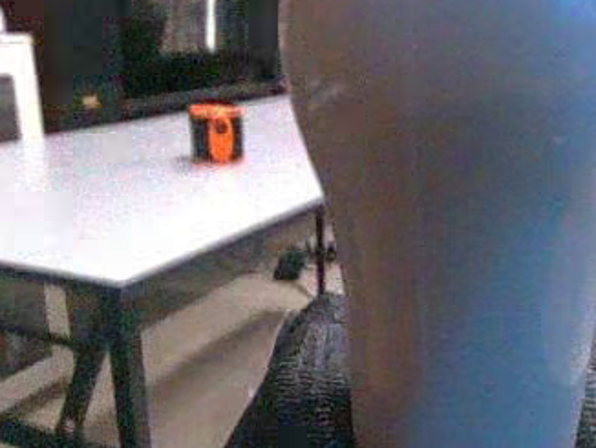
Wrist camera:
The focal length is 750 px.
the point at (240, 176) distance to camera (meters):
0.995
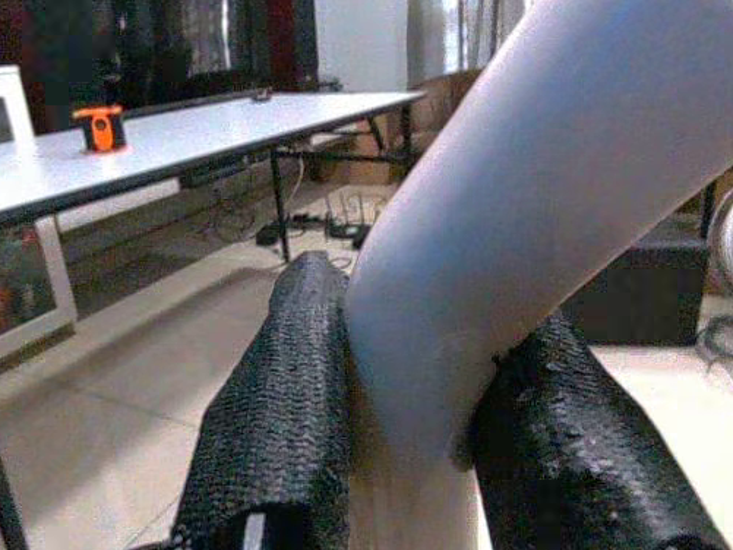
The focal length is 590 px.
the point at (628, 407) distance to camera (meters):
0.064
